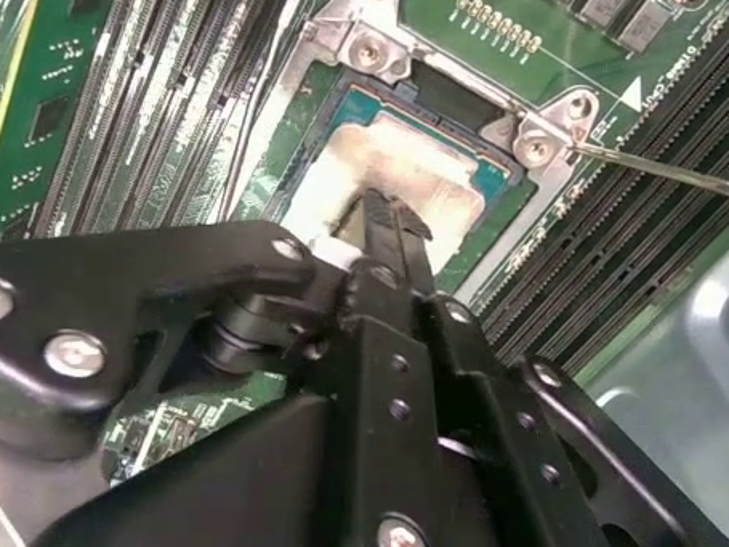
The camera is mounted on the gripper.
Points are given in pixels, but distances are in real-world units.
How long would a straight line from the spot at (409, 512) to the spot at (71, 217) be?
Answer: About 13.4 cm
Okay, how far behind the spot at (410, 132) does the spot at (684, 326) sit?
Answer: About 3.3 cm
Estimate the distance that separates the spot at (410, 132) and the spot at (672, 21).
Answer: About 6.2 cm
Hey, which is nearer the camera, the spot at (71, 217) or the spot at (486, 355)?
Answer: The spot at (486, 355)
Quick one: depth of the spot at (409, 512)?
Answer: About 6.6 cm
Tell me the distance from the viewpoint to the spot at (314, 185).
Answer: About 15.5 cm
